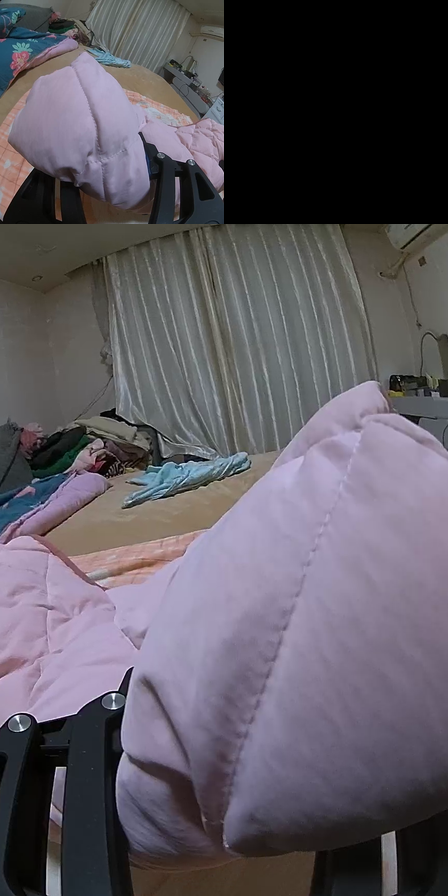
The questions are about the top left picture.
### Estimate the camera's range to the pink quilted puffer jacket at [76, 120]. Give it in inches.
2.3

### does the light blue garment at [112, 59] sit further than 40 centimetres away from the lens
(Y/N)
Y.

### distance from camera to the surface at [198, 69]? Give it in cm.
168.5

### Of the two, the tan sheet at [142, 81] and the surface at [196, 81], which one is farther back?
surface at [196, 81]

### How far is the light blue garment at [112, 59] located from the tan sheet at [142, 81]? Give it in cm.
36.7

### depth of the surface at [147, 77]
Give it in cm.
107.3

